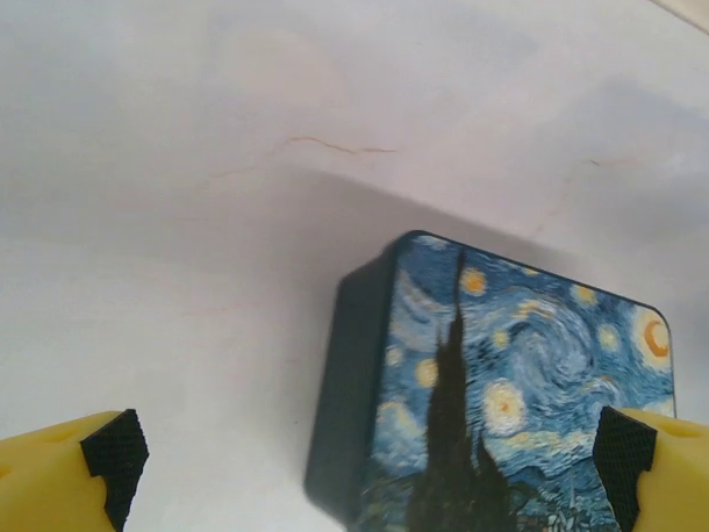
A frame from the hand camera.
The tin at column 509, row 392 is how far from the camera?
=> 19.7 cm
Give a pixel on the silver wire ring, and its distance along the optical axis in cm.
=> no silver wire ring in view
